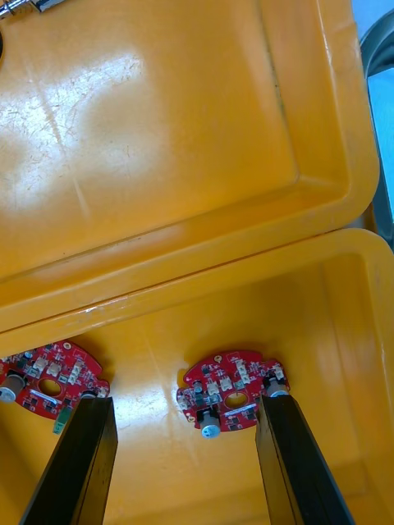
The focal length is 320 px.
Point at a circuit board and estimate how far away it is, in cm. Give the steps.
Location: (235, 387)
Endpoints: (181, 407), (284, 373)
Size in pixels = sqrt((284 - 181)^2 + (407 - 373)^2) = 108 px
True size ≈ 8.9 cm
Distance from the camera = focal length * true size / size in pixels = 320 * 8.9 / 108 = 26.4 cm
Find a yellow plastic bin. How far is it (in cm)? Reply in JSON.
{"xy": [330, 316], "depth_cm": 25.7}
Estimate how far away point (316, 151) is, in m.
0.19
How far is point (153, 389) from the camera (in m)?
0.28
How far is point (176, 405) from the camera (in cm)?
28.0
